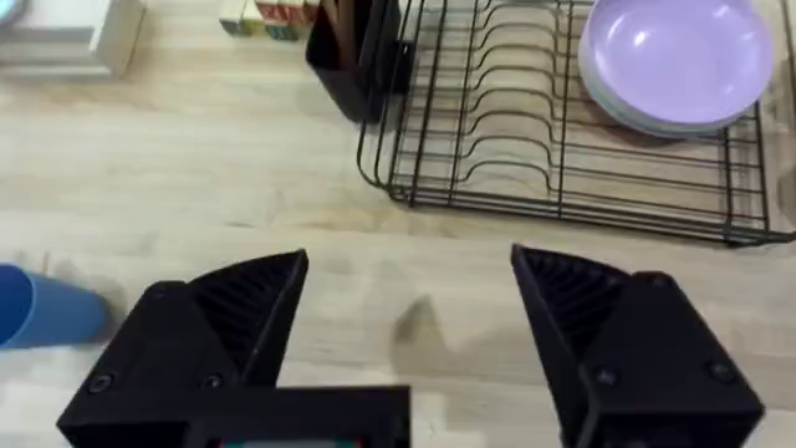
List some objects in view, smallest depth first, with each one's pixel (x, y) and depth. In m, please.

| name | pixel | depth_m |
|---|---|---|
| blue plastic cup | [35, 310] | 0.379 |
| black utensil holder | [361, 92] | 0.425 |
| purple bowl | [672, 61] | 0.470 |
| black wire dish rack | [491, 111] | 0.512 |

